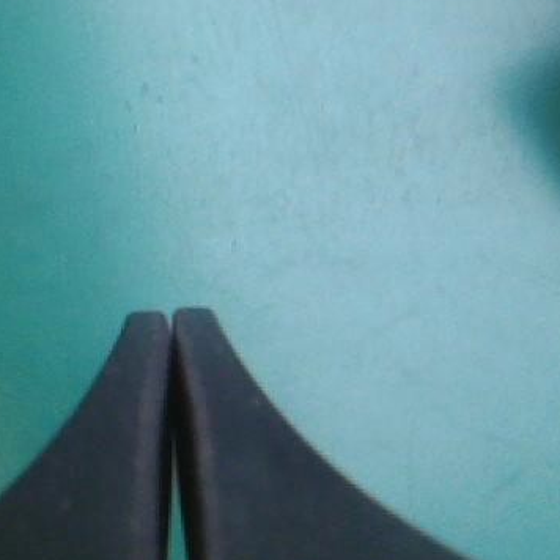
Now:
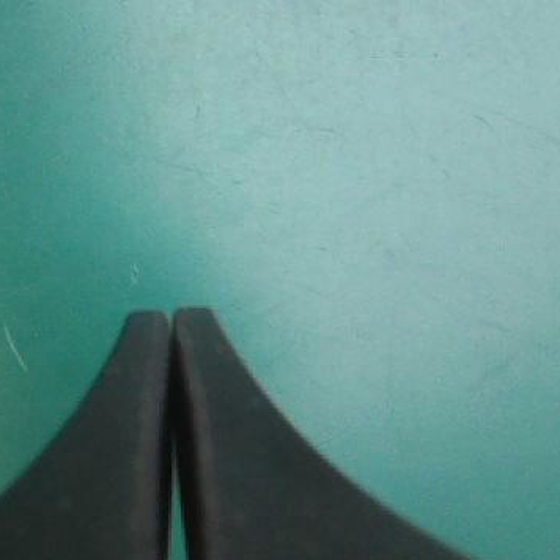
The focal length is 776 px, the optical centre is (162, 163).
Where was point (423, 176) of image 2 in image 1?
[433, 305]
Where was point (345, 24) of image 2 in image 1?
[359, 172]
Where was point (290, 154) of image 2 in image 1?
[314, 283]
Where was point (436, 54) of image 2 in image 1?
[438, 199]
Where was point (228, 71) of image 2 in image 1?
[260, 210]
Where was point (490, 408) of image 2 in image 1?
[505, 523]
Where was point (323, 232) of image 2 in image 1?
[345, 353]
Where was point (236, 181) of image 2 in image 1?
[267, 305]
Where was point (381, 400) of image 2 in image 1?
[403, 513]
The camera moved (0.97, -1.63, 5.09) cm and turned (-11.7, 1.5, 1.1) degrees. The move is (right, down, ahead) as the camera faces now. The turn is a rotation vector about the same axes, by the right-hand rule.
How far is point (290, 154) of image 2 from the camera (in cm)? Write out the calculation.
In image 1: (314, 283)
Lens distortion: small
Corrected for the turn = (314, 283) rotated by (11.7, -1.5, -1.1) degrees = (292, 121)
Parallax in y = 121 − 154 = -33 px
Pixels from centre = 121 − 163 = -42 px
Depth = (focal length × move down − pixels from centre × move ahead) ÷ parallax = (776 × (-1.63) − (-42) × 5.09) ÷ (-33) = (-1264.88 − (-213.78)) ÷ (-33) = -1051.1 ÷ (-33) = 31.9 cm
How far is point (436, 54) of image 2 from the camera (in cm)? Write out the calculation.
In image 1: (438, 199)
Lens distortion: small
Corrected for the turn = (438, 199) rotated by (11.7, -1.5, -1.1) degrees = (418, 35)
Parallax in y = 35 − 54 = -19 px
Pixels from centre = 35 − 163 = -128 px
Depth = (focal length × move down − pixels from centre × move ahead) ÷ parallax = (776 × (-1.63) − (-128) × 5.09) ÷ (-19) = (-1264.88 − (-651.52)) ÷ (-19) = -613.36 ÷ (-19) = 32.3 cm
